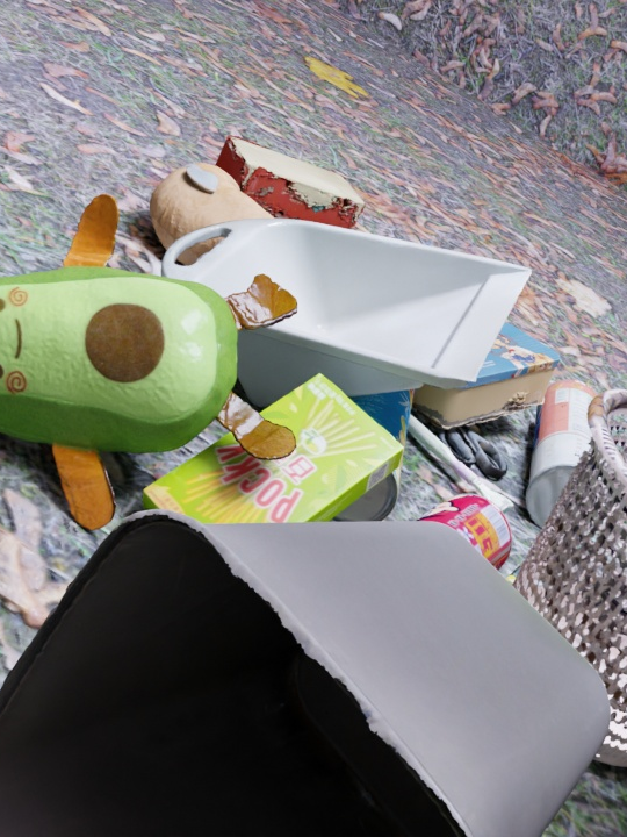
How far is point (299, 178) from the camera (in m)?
1.187
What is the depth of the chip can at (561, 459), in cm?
103.4
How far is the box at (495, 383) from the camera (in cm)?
103.3
